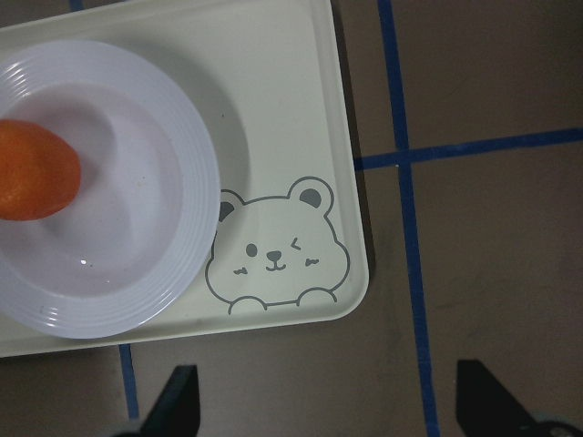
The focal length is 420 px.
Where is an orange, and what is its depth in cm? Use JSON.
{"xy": [39, 164], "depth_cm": 28.6}
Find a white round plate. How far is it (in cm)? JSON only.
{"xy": [89, 270], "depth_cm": 34.6}
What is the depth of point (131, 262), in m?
0.343
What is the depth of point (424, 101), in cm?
31.5
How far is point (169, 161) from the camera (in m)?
0.323
